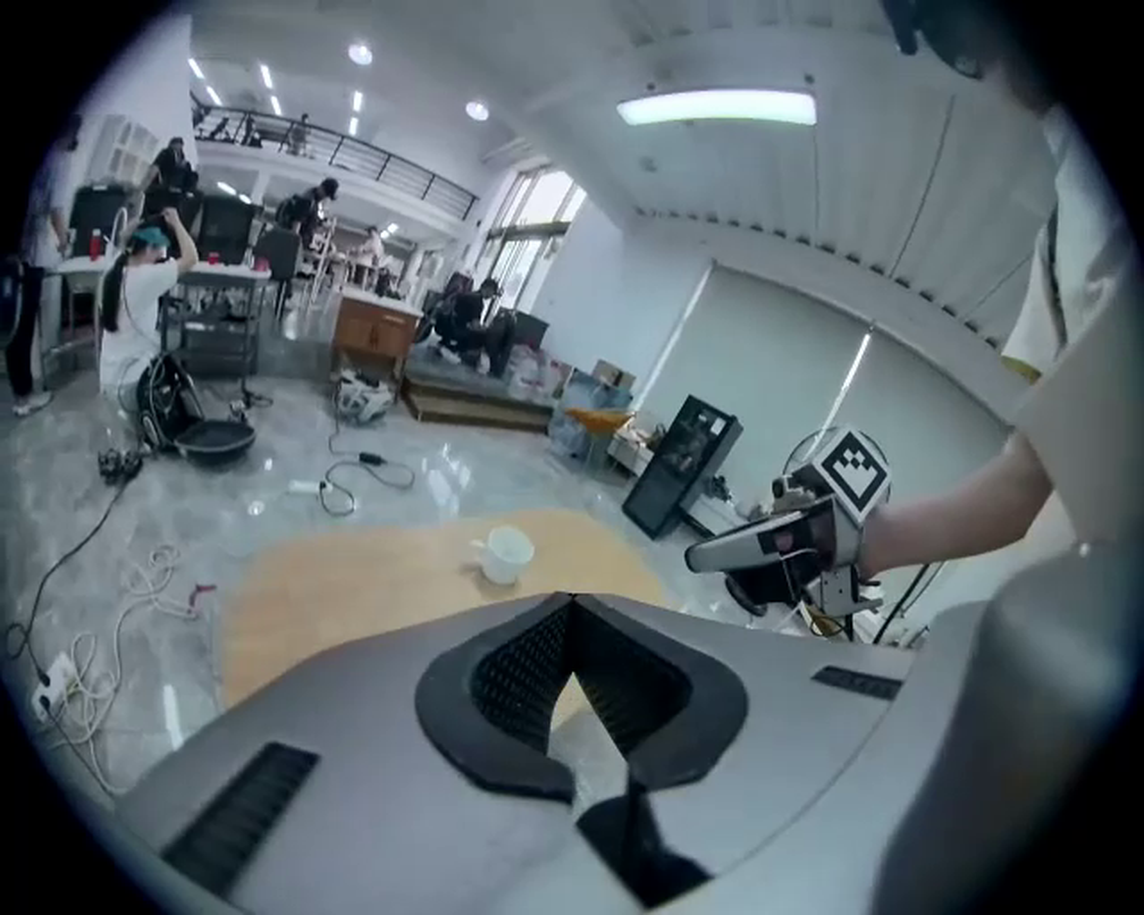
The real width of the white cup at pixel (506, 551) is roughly 12.5 centimetres.
